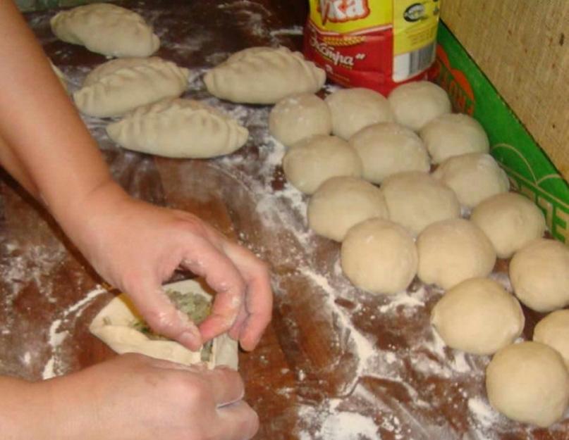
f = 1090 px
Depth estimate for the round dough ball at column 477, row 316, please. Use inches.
30.6 inches
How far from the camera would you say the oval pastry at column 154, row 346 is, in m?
0.769 metres
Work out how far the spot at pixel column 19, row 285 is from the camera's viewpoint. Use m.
0.814 metres
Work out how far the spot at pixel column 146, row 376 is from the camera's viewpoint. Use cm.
60.6 centimetres
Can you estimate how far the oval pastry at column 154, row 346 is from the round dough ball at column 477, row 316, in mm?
232 millimetres
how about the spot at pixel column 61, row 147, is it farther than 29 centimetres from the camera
yes
